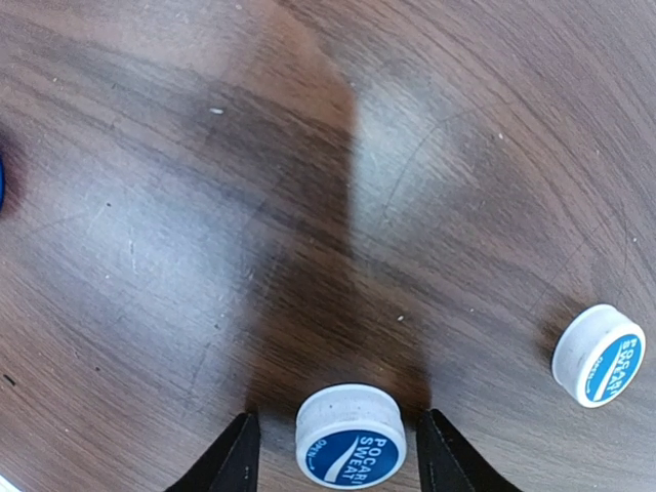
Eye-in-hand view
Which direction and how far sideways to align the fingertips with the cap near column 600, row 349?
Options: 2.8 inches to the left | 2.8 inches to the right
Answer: 2.8 inches to the right
